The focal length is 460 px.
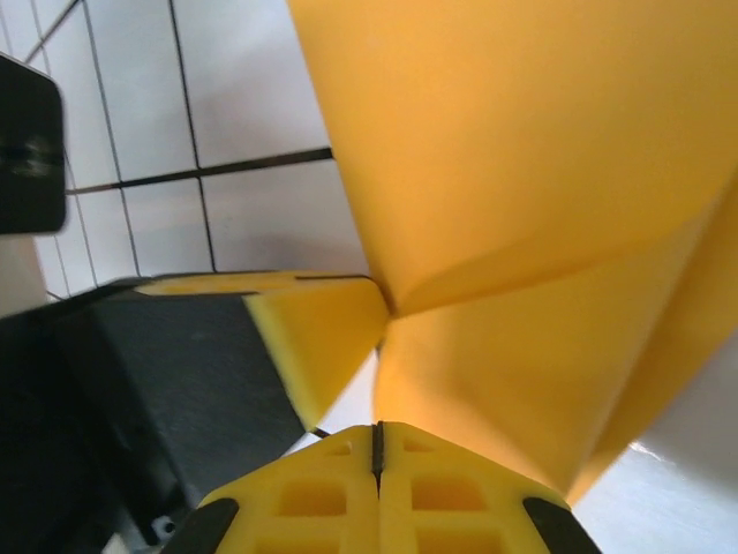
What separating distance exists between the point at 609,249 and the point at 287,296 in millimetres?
68

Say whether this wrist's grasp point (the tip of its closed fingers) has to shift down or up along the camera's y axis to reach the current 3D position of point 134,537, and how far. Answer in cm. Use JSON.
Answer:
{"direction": "down", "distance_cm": 2.7}

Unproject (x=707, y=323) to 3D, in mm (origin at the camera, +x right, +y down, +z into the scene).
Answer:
(58, 7, 78)

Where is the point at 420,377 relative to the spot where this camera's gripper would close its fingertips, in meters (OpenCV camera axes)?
(0.012, -0.008, 0.035)

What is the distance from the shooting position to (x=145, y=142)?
0.23 meters

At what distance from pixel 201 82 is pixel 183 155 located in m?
0.04

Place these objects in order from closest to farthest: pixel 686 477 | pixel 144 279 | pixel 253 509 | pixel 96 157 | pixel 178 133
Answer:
pixel 253 509
pixel 686 477
pixel 144 279
pixel 178 133
pixel 96 157

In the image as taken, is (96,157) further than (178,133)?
Yes

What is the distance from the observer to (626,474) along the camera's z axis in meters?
0.09

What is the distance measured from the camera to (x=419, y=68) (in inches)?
4.19

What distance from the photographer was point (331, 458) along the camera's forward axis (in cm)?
7.5

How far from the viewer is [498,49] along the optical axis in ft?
0.30

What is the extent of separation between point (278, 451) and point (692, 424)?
84mm

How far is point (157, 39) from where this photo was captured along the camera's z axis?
7.64 inches

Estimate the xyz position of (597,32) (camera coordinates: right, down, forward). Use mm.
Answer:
(40, -44, 80)

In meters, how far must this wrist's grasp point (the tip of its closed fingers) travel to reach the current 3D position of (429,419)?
0.04

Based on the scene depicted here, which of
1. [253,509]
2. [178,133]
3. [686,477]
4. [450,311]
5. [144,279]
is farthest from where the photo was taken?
[178,133]

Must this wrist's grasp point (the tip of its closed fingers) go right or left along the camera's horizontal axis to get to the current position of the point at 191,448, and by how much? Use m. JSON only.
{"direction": "left", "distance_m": 0.042}

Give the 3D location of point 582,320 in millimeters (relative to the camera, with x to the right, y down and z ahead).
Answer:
(44, 8, 92)

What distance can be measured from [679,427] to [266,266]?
0.444 ft

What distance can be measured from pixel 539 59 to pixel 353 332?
7.3 cm

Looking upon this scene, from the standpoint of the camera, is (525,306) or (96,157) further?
(96,157)

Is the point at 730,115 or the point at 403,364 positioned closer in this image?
the point at 730,115

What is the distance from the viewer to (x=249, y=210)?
0.565 ft

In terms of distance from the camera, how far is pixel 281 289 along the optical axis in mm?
110

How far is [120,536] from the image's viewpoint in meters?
0.11

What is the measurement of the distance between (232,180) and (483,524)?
0.15 meters
